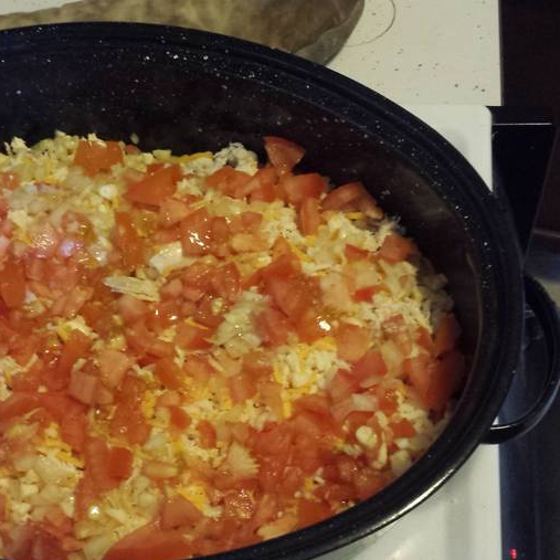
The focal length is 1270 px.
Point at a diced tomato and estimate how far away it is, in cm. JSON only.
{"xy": [148, 547], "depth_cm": 57.9}
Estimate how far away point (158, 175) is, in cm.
68.7
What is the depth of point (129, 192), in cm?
68.4
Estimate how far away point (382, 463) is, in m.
0.594
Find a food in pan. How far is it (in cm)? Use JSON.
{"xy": [113, 349], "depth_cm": 64.0}
